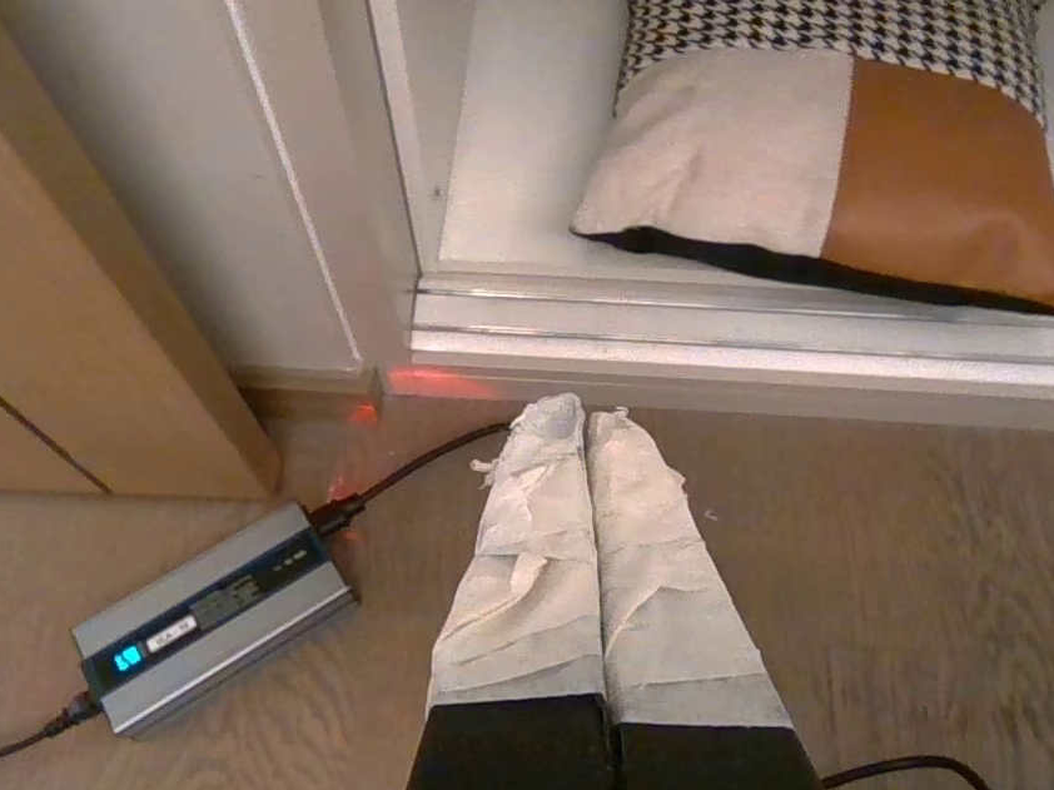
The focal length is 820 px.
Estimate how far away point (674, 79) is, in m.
0.706
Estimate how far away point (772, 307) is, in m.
0.759
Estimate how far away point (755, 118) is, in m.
0.674
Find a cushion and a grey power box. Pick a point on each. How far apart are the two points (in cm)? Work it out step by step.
Cushion: at (823, 158), depth ≈ 66.4 cm
Grey power box: at (260, 590), depth ≈ 67.4 cm
Difference in the image plane ≈ 58.4 cm
Depth difference = 67.4 − 66.4 = 1.0 cm
Straight-line distance = √(difference in the image plane² + depth difference²) = √(58.4² + 1.0²) = 58.4 cm
